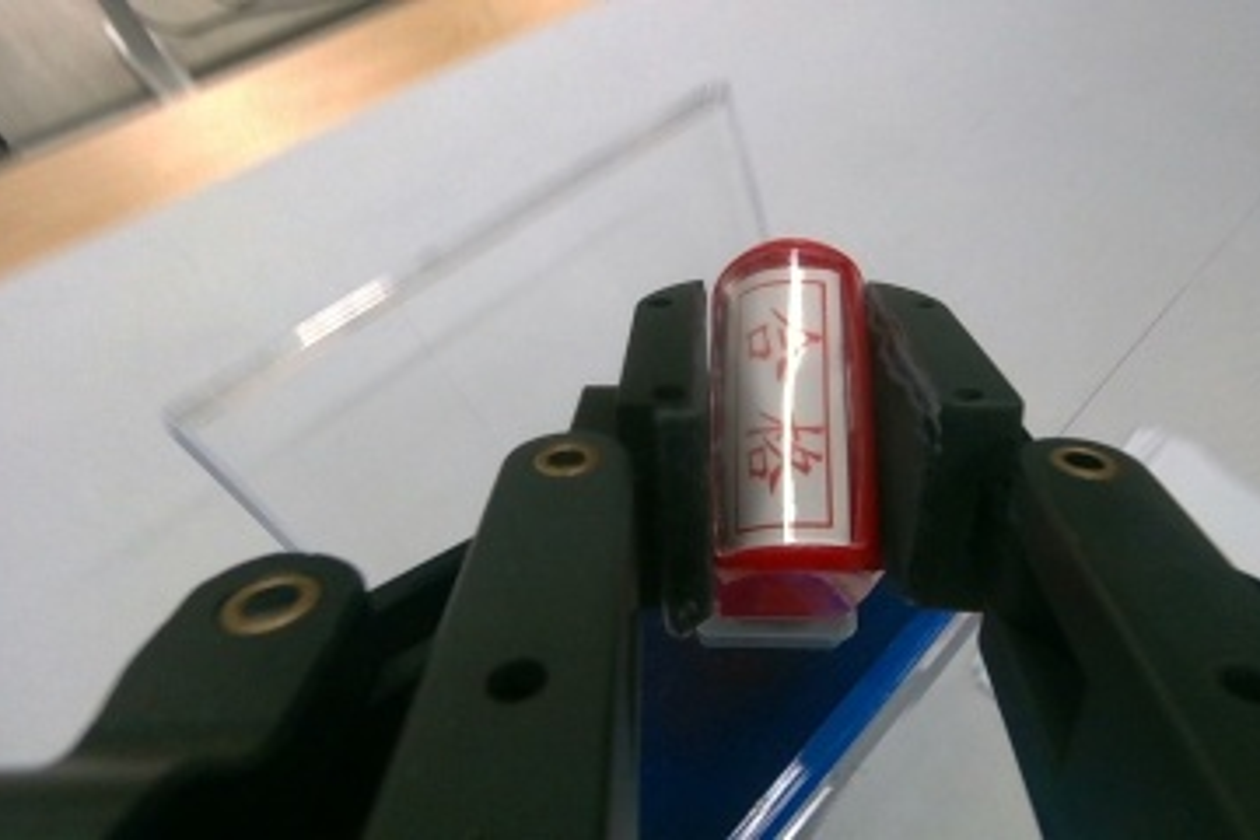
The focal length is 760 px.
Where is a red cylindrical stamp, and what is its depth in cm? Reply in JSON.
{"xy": [789, 365], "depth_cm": 10.2}
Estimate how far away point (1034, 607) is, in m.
0.077
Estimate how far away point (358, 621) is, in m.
0.062
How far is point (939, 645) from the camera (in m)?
0.202
